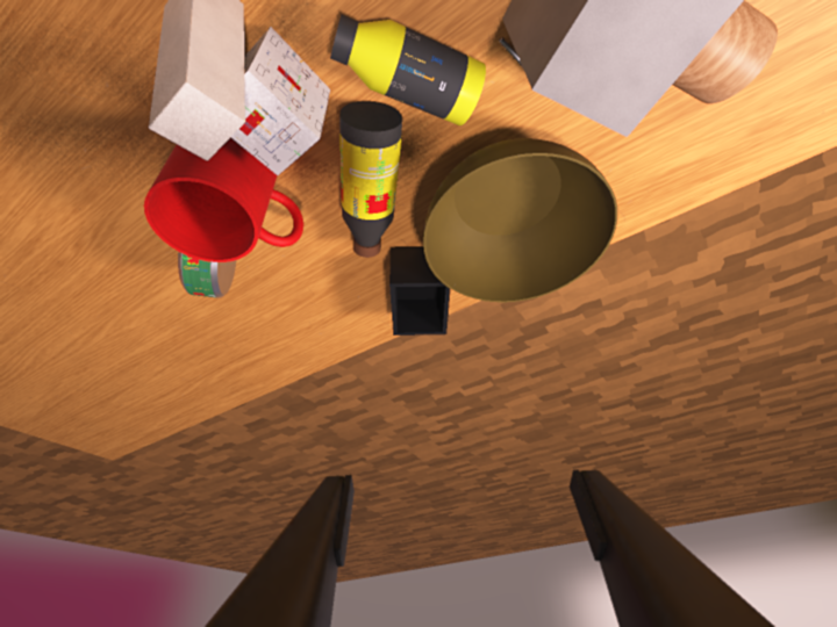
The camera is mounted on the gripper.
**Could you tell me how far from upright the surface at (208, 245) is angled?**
0 degrees

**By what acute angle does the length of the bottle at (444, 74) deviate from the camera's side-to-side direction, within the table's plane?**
23 degrees

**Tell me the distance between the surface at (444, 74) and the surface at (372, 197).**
12 cm

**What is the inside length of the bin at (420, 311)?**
8 cm

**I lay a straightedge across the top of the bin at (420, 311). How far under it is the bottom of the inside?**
5 cm

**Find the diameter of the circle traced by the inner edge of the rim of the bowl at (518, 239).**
17 cm

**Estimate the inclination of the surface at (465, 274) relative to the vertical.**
17 degrees

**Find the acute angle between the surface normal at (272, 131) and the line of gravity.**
0 degrees

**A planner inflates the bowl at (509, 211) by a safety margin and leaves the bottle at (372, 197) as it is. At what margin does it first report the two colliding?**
3 cm

